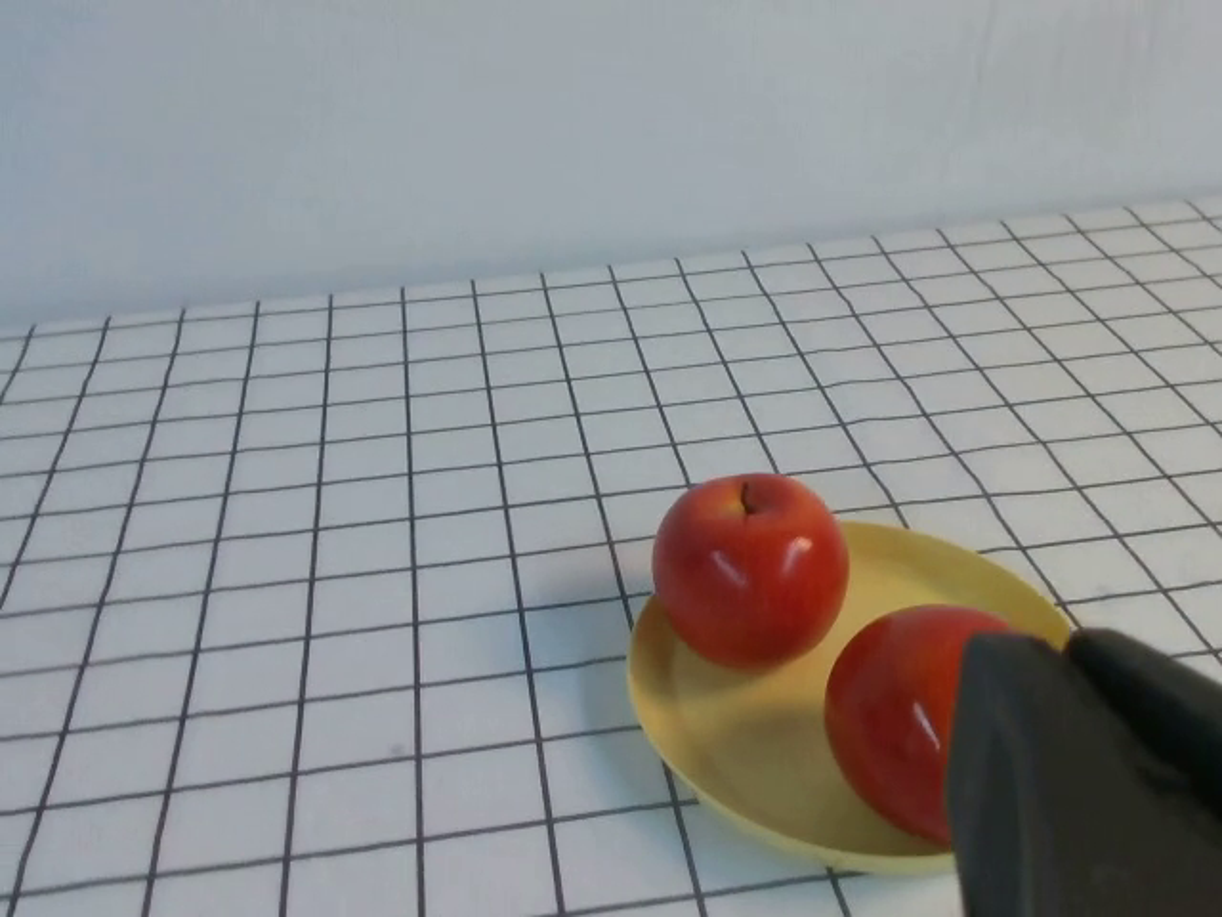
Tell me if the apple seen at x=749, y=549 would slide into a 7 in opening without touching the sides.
yes

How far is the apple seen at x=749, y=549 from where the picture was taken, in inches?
Around 17.2 in.

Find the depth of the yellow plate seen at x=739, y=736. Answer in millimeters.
It's about 448 mm away.

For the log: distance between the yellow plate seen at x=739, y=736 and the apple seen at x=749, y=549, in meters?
Around 0.074 m, point to point.

